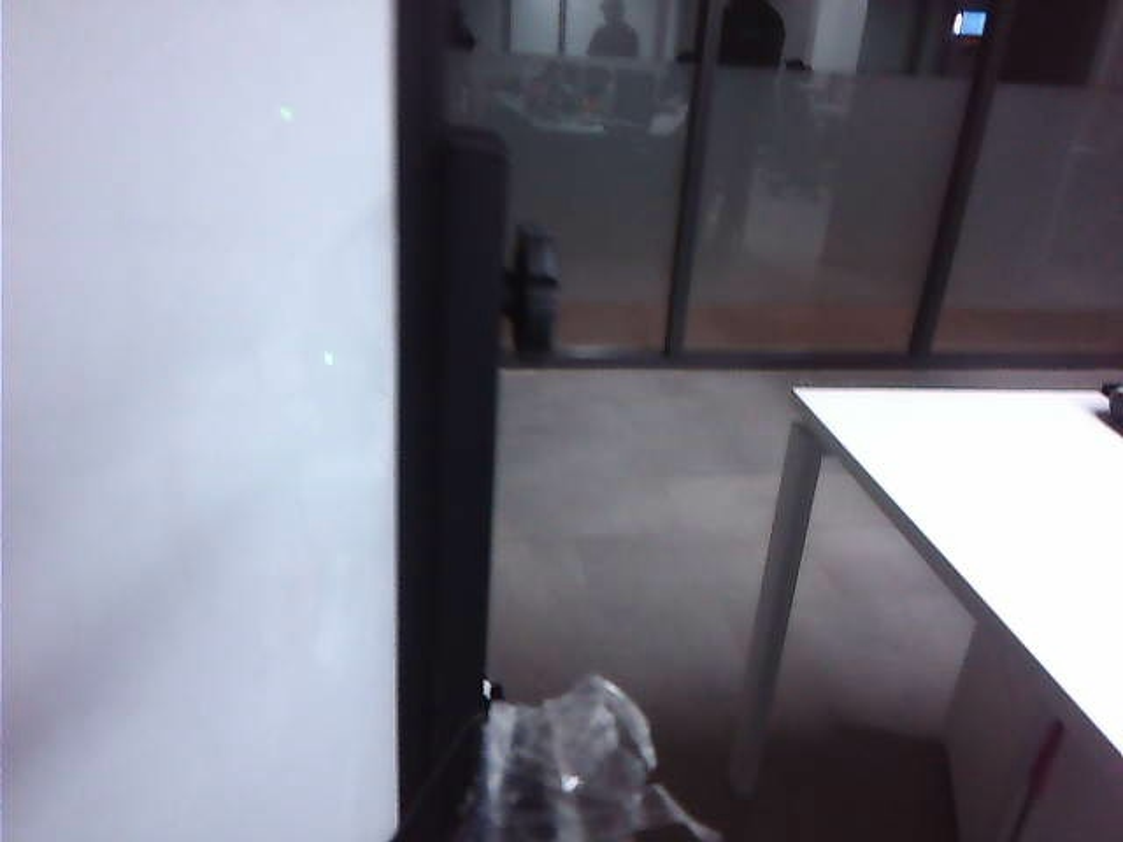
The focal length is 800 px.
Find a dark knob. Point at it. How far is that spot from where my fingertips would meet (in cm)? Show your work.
Where the fingertips would meet: pixel (496, 729), depth ≈ 9.6 cm
Dark knob: pixel (530, 283), depth ≈ 26.8 cm
Forward = object depth − fingertip depth = 26.8 − 9.6 = 17.2 cm
Right of the fingertips ≈ -0.5 cm
Down from the fingertips ≈ -8.3 cm
Total distance = √(forward² + right² + down²) = √(17.2² + (-0.5)² + (-8.3)²) = 19.1 cm
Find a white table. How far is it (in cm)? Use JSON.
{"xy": [983, 493], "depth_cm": 92.4}
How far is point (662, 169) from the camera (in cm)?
289.5
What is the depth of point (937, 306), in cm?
324.7
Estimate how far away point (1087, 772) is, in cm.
107.7
